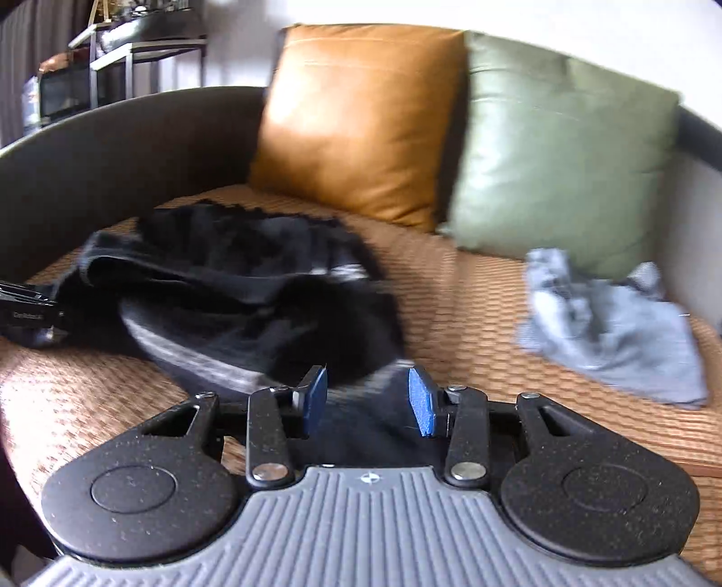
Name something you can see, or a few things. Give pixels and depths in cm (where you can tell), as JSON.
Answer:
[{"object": "sweater", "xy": [253, 298]}, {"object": "metal shelf", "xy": [113, 57]}, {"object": "grey folded garment", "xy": [605, 325], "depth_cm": 27.8}]

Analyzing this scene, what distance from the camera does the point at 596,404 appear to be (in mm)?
245

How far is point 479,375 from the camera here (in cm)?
27.0

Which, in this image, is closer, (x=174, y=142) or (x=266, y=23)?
(x=174, y=142)

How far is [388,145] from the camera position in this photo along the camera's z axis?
49.2 centimetres

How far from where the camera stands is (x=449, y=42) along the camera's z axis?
0.42m

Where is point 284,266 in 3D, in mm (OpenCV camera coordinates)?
(-87, -36, 334)

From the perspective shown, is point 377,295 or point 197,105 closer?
point 377,295

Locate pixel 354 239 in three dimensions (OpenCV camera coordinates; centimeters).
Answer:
(-2.0, -7.7, 40.4)

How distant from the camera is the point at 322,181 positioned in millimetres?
561

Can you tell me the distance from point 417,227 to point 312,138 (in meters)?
0.24

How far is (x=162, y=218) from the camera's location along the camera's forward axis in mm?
363

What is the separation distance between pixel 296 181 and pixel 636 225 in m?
0.60

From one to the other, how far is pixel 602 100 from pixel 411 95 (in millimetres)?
306

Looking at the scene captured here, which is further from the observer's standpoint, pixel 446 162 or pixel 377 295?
pixel 446 162

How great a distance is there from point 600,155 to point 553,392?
0.36 metres

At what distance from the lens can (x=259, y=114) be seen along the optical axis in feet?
2.40

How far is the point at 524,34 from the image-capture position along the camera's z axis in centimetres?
46.4
